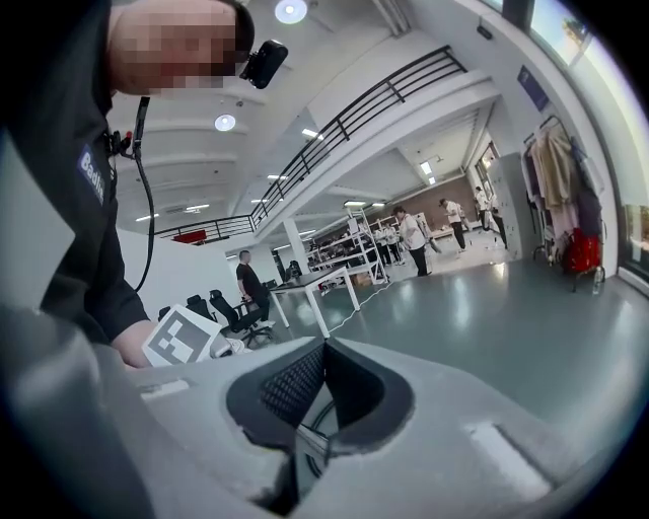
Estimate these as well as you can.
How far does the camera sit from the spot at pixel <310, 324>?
Its depth is about 7.5 feet.
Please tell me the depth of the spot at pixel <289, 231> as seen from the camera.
Its depth is about 14.0 feet.
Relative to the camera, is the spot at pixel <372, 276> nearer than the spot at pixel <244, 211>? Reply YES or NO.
YES.
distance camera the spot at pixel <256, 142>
The spot at pixel <256, 142> sits about 13.6 feet away.
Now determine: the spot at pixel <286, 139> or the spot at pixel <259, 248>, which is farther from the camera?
The spot at pixel <259, 248> is deeper.
